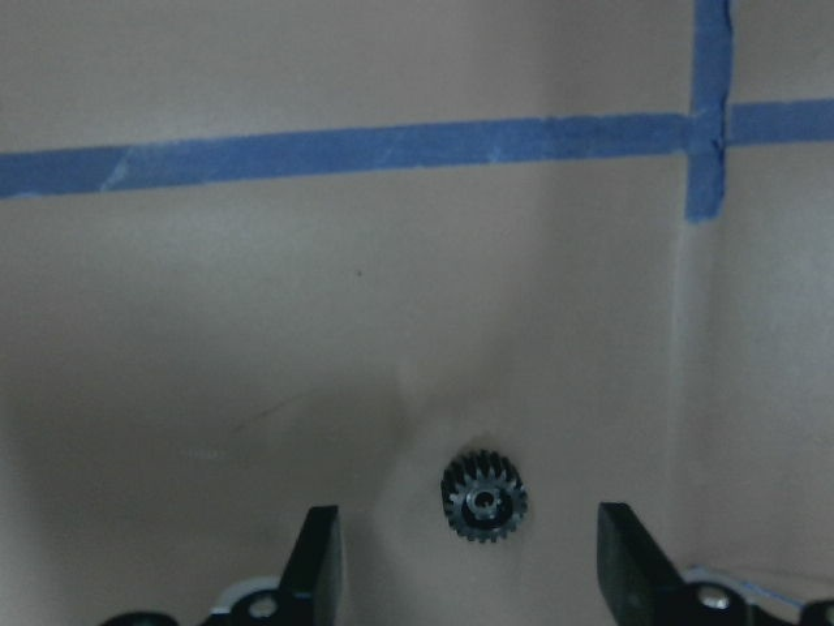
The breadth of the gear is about 2.2 centimetres.
